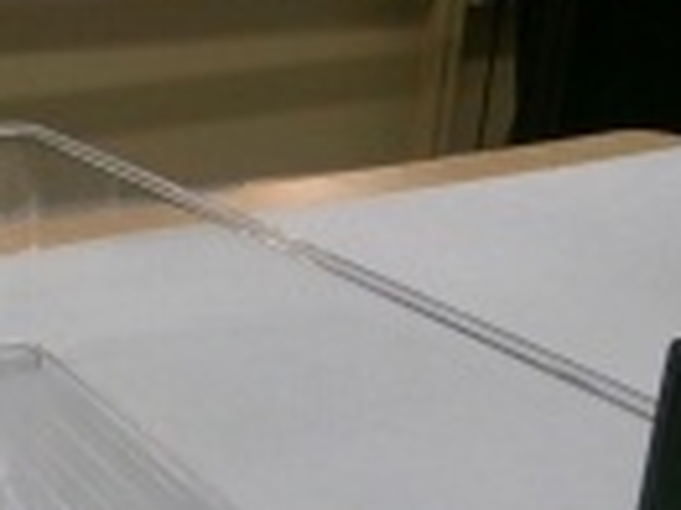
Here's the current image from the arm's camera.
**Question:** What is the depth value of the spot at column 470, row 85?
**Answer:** 80.9 inches

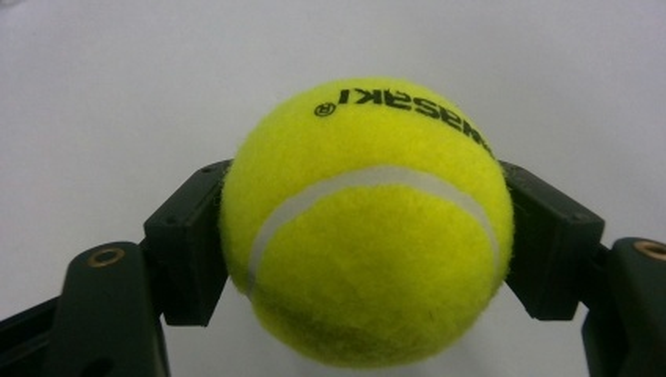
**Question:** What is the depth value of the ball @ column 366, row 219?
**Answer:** 2.4 inches

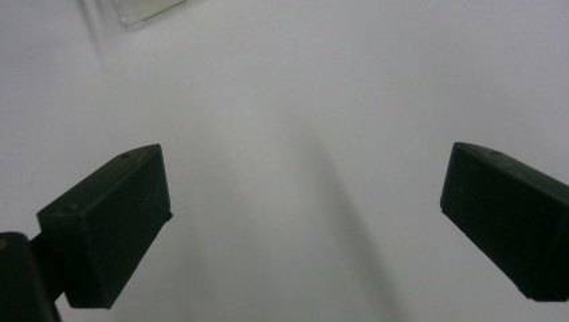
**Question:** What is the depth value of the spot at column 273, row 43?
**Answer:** 8.1 inches

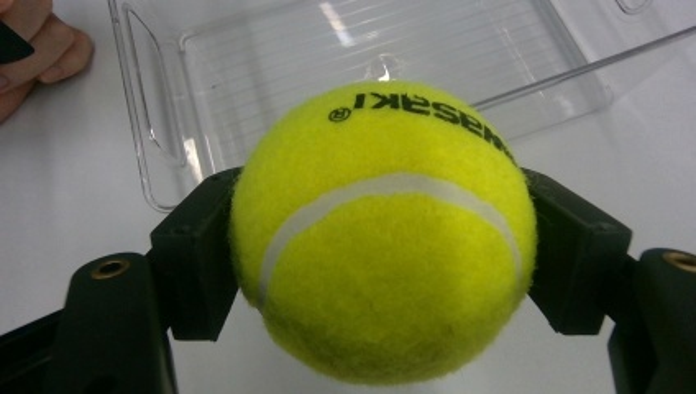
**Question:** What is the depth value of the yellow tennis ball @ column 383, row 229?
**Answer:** 2.3 inches

